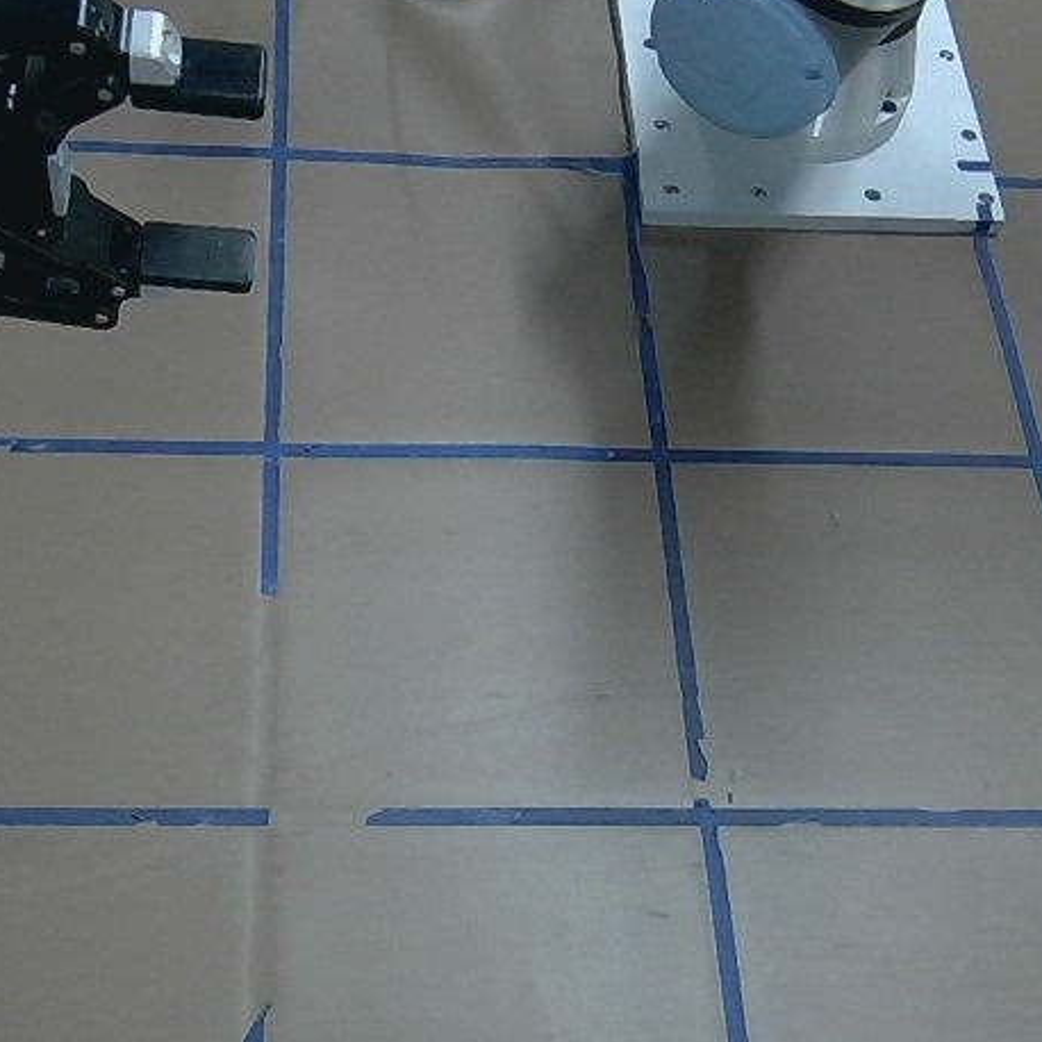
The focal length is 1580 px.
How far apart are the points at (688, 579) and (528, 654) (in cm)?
11.1
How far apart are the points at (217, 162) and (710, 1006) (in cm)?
64.0
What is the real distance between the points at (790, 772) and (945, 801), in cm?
8.5
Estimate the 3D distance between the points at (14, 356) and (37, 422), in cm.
5.0
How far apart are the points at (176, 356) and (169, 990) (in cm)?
40.2
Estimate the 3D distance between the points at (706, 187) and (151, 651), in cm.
50.2
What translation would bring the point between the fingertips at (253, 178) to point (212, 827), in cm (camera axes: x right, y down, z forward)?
-5.2, 25.8, 34.6
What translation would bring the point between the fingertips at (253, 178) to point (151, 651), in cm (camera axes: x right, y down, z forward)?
-9.3, 16.7, 40.1
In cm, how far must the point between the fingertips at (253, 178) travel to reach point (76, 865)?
45.0
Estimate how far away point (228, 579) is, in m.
0.923
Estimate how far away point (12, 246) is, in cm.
50.7
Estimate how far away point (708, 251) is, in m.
1.064
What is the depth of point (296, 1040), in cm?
79.4
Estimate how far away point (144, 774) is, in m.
0.860
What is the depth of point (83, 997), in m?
0.799
